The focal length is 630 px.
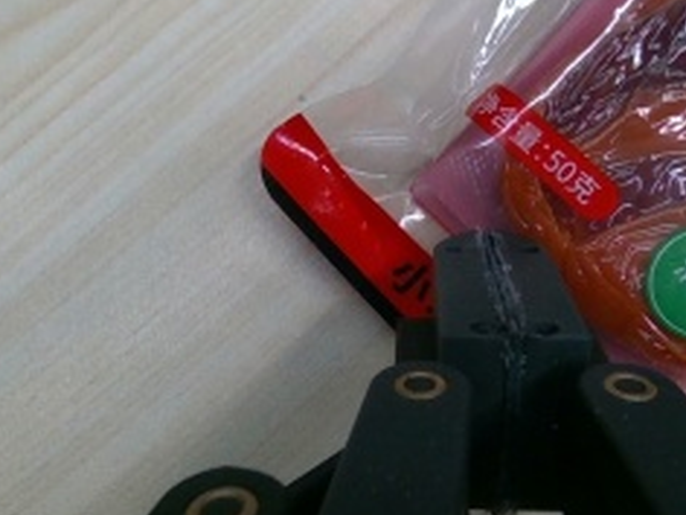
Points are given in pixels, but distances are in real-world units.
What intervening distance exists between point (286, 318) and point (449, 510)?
0.07 m

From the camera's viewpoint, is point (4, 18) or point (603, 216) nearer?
point (603, 216)

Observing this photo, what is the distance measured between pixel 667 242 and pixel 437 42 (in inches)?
2.79

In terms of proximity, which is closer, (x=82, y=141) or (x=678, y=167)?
(x=678, y=167)

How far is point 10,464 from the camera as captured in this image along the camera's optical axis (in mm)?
120

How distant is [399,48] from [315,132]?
0.03 meters

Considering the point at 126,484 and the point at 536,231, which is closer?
the point at 536,231

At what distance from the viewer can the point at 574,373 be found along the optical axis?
0.07 meters

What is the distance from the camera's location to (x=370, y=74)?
0.431 ft

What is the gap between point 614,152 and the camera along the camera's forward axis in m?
0.09

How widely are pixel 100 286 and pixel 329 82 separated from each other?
6.0cm

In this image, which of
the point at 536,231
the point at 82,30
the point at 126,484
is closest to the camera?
the point at 536,231

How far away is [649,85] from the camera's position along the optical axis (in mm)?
88

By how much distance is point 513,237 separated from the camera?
0.09 metres

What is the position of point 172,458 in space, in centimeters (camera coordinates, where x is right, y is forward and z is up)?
(-2.9, 11.7, -3.5)

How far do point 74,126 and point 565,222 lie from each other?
10.0 centimetres

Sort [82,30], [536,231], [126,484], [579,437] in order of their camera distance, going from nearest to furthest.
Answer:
[579,437], [536,231], [126,484], [82,30]

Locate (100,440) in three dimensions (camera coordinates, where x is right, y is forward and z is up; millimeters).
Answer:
(-42, 119, -32)

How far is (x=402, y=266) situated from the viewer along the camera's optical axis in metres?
0.10

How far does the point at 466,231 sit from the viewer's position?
0.10 metres

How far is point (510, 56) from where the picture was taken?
114mm

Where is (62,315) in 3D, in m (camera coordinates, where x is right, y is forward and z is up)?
(-0.051, 0.125, -0.011)
